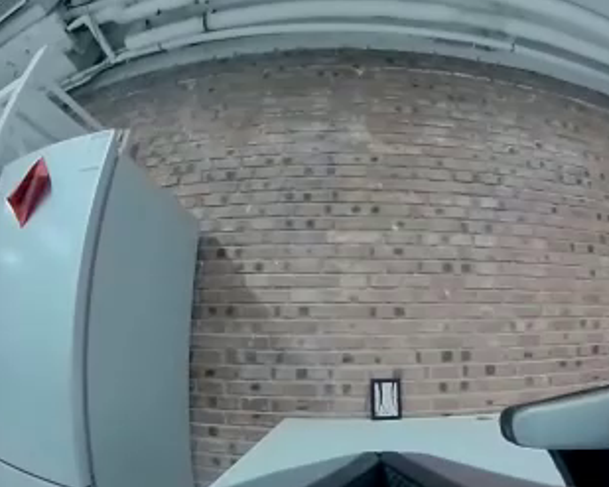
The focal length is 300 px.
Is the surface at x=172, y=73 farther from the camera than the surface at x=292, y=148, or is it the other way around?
The surface at x=172, y=73 lies farther out.
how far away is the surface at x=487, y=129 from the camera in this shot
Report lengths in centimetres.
About 124 cm.
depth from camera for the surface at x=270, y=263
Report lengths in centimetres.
The camera is 119 cm from the surface at x=270, y=263.
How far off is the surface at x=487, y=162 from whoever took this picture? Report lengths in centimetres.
The camera is 119 cm from the surface at x=487, y=162.
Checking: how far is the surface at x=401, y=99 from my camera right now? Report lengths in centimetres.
Roughly 136 cm from the viewpoint.
